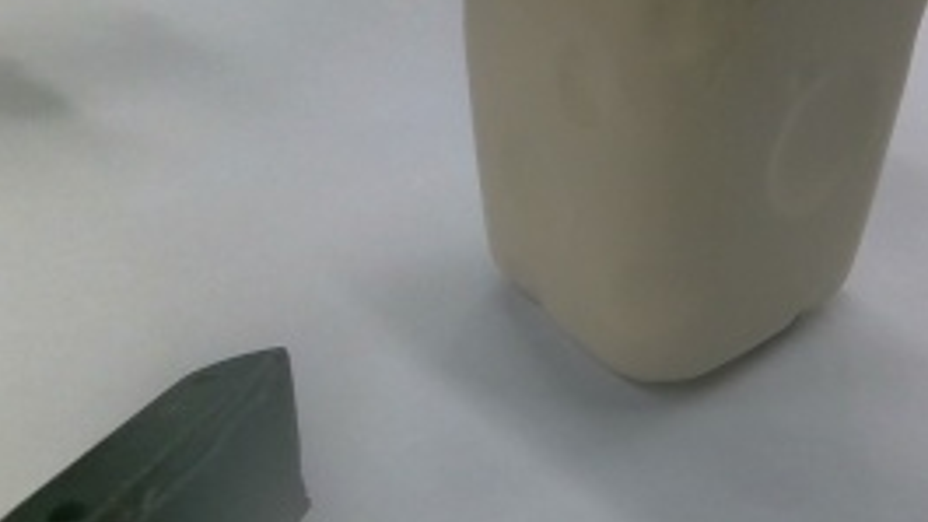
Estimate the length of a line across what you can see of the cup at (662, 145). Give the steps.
Real size ≈ 9.3 cm
Edges: (478, 145), (887, 145)
Size in the image = 887 - 478 = 409 px
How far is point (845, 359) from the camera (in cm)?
19.3
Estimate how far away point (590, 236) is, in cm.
16.0
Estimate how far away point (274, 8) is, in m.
0.400
